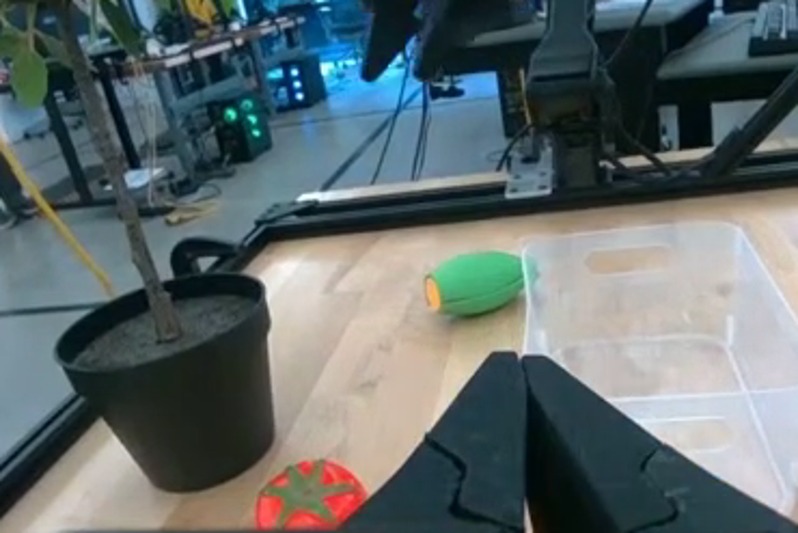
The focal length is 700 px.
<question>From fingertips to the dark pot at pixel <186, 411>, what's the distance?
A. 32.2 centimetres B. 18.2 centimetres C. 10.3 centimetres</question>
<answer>A</answer>
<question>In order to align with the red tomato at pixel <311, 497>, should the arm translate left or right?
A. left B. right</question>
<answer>A</answer>
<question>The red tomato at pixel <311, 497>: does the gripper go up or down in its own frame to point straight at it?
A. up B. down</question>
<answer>B</answer>
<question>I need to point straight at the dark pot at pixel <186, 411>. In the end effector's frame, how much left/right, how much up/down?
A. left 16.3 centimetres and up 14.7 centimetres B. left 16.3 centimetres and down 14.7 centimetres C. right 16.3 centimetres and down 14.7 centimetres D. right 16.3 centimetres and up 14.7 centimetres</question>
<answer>B</answer>
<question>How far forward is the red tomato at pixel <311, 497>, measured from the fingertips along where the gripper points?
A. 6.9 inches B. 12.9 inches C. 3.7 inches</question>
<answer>A</answer>
